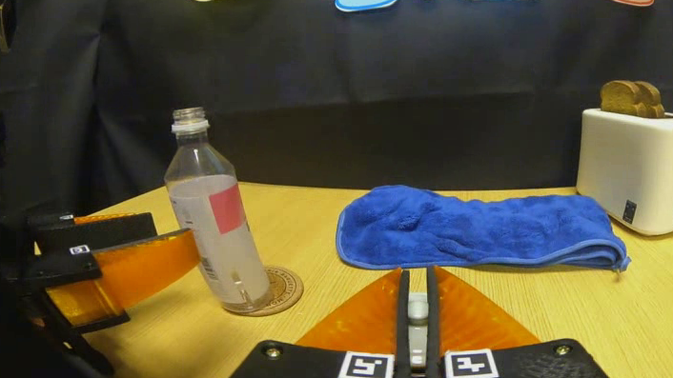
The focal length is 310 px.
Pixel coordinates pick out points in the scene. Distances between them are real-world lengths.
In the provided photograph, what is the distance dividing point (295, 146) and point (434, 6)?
1.311 ft

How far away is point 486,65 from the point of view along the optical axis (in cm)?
41.3

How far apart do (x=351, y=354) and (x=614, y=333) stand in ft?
0.70

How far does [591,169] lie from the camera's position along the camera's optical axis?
342 mm

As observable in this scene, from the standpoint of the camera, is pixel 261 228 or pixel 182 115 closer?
pixel 182 115

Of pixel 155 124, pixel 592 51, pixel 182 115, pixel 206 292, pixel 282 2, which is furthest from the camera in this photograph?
pixel 155 124

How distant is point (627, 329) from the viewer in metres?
0.13

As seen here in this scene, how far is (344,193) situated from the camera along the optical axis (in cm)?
58.2

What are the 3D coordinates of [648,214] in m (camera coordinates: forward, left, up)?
(0.209, -0.342, -0.057)

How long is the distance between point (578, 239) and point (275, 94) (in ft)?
1.87

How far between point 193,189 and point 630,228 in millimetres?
473

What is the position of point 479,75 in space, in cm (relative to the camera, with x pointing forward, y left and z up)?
(42.5, -22.9, 20.9)

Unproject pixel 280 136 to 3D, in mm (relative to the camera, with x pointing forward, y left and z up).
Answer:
(611, 117, 116)

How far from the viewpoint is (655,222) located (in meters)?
0.20

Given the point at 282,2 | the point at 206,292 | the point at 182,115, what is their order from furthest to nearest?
the point at 282,2, the point at 206,292, the point at 182,115

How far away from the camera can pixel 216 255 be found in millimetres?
231

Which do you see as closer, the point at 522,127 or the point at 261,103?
the point at 522,127

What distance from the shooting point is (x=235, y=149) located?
673 millimetres

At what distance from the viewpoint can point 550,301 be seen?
200 mm

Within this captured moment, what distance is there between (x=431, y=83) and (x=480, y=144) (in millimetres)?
148

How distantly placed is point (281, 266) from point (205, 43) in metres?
0.59

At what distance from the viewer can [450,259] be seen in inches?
11.76
